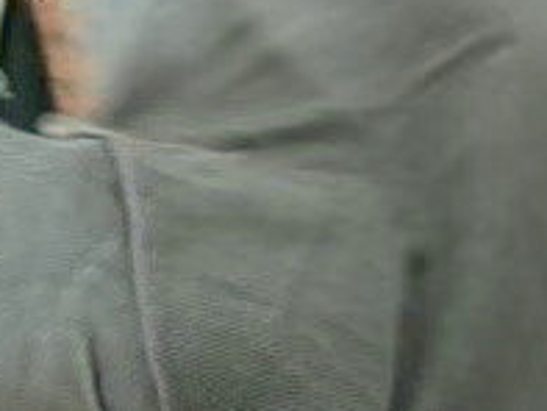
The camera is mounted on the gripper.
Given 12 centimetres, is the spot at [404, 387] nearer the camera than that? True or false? False
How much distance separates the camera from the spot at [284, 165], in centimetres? 23.7 centimetres from the camera.
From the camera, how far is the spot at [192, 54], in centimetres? About 24.4 centimetres.
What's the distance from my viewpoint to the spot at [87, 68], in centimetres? Somewhere near 24.7 centimetres.
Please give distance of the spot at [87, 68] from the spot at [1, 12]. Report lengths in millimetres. That's roughly 25 millimetres.
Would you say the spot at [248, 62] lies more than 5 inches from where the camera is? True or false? True
